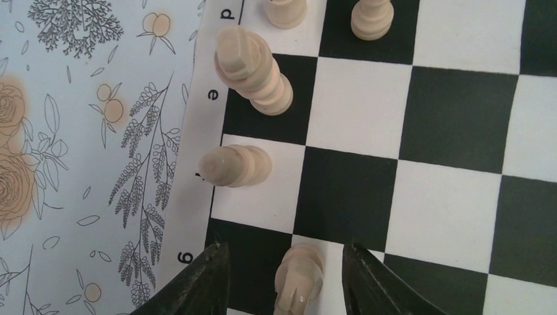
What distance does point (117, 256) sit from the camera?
135 mm

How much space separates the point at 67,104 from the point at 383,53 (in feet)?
0.504

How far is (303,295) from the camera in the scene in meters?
0.083

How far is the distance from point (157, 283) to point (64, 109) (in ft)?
0.326

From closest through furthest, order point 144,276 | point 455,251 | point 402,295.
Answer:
point 402,295 → point 455,251 → point 144,276

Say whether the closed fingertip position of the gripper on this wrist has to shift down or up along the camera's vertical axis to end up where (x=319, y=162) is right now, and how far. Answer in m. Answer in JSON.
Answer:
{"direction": "up", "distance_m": 0.032}

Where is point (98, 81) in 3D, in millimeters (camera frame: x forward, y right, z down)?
(140, -90, -37)

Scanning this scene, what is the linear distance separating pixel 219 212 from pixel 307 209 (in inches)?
1.52

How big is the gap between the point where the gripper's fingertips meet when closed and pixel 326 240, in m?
0.027

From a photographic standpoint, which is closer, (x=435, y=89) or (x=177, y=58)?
(x=435, y=89)

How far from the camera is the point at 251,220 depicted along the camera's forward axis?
12.2cm

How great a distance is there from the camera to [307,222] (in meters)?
0.117

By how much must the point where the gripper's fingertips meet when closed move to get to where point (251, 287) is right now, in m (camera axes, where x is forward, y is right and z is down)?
(0.026, -0.014, 0.021)

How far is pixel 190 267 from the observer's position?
7.4 centimetres

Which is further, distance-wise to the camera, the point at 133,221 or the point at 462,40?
the point at 133,221

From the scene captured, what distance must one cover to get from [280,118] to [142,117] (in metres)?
0.068

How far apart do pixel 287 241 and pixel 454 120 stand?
0.081m

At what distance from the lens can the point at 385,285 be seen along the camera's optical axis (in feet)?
0.205

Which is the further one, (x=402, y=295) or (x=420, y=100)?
(x=420, y=100)

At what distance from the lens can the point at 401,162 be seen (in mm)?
111

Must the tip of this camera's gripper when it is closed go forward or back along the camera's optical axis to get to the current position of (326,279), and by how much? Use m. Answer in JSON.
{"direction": "forward", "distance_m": 0.020}

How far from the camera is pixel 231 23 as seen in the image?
127mm

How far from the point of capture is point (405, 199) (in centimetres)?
11.1

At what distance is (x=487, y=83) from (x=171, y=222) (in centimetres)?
14.2

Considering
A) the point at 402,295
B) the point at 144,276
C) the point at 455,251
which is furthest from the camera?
the point at 144,276

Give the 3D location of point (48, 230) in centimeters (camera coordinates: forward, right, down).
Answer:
(14.3, -11.7, 3.8)

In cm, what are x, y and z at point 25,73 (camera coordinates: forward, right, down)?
(14.9, -13.4, -4.4)
